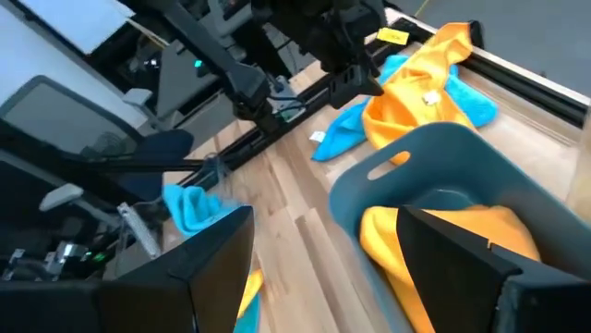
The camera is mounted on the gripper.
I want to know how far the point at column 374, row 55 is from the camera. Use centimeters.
Approx. 67.1 centimeters.
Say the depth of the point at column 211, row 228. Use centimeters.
Approx. 8.5 centimeters.
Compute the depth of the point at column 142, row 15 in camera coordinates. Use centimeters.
Approx. 48.2 centimeters.
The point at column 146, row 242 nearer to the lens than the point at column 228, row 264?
No.
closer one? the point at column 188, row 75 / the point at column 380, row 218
The point at column 380, row 218.
